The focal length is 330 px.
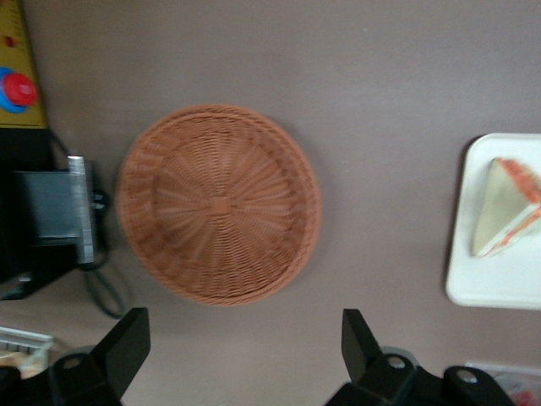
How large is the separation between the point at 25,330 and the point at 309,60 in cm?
68.1

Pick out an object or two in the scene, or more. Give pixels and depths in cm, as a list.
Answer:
- cream tray [500, 284]: 51.3 cm
- red button [17, 89]: 43.8 cm
- sandwich [507, 206]: 46.3 cm
- round reddish-brown basket [218, 203]: 50.6 cm

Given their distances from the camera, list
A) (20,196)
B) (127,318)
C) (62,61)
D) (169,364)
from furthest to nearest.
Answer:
(169,364)
(62,61)
(20,196)
(127,318)

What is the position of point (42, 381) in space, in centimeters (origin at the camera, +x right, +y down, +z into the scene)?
(-7.1, 5.4, 10.1)

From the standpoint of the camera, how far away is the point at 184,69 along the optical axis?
480 millimetres

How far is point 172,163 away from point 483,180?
46.6 centimetres

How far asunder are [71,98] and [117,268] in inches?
11.11

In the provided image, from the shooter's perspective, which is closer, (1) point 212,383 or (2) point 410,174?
(2) point 410,174

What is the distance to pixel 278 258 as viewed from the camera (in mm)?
503

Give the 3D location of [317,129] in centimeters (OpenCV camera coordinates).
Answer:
(6.6, -11.5, 48.5)

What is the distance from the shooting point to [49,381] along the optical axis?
9.7 cm

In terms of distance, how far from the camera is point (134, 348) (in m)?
0.13

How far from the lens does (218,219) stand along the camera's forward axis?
1.680 feet

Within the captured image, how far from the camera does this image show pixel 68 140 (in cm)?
51.7

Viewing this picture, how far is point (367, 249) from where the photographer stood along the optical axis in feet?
1.71

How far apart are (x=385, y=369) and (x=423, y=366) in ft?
1.82

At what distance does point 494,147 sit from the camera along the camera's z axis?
47.0 cm

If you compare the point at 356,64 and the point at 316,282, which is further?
the point at 316,282
